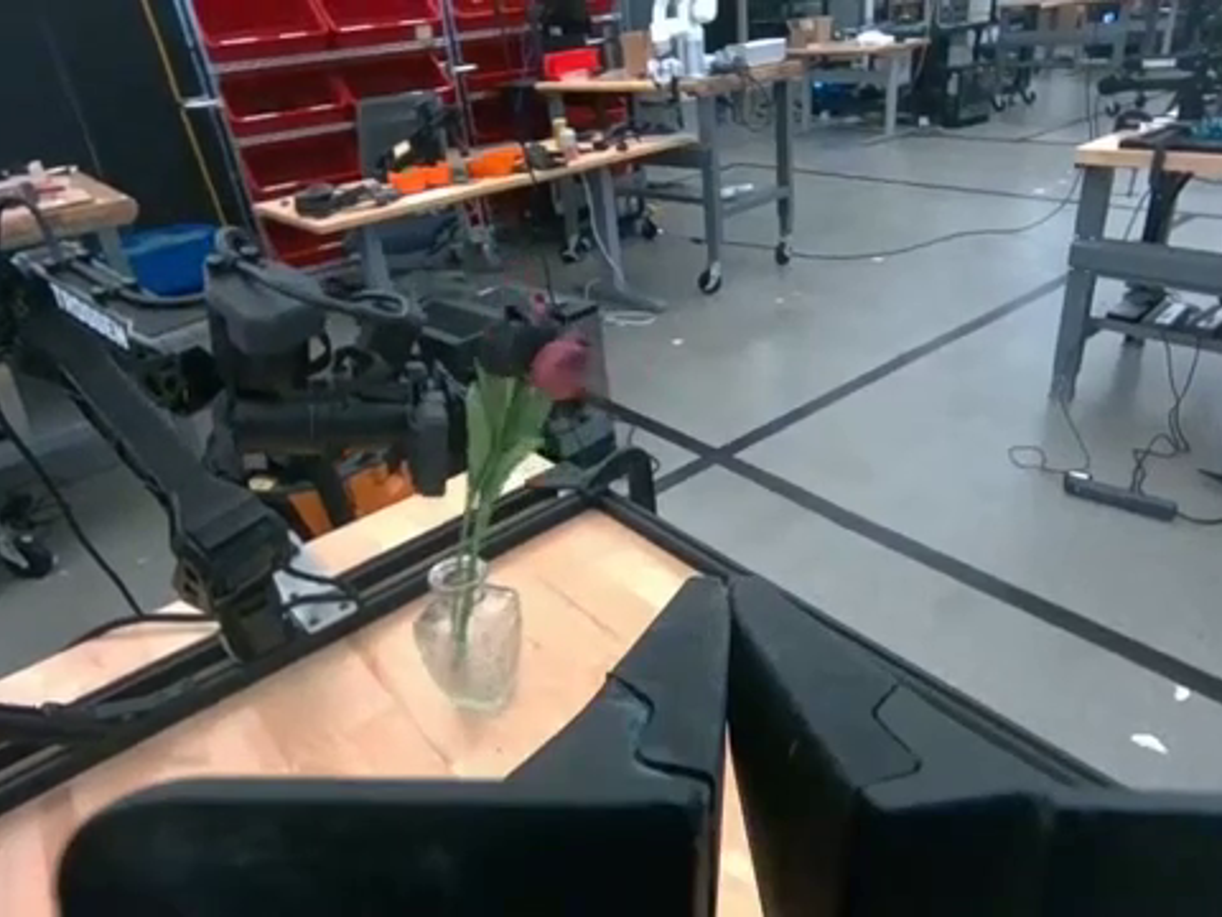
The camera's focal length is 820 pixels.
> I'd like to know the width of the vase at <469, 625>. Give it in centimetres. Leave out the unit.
8.2
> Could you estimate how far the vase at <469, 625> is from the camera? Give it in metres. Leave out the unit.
0.646
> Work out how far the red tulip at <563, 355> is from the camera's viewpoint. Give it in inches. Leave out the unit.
20.8
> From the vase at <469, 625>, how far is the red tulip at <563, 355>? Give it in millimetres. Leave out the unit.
245
